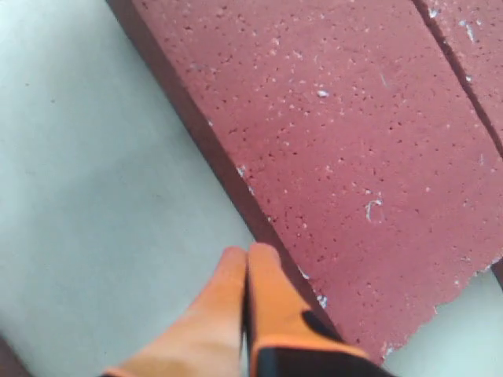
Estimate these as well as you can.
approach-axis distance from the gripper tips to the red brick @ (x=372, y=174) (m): 0.062
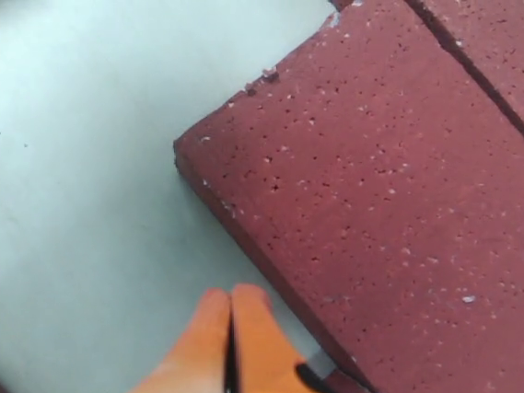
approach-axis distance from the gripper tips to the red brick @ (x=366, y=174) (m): 0.075
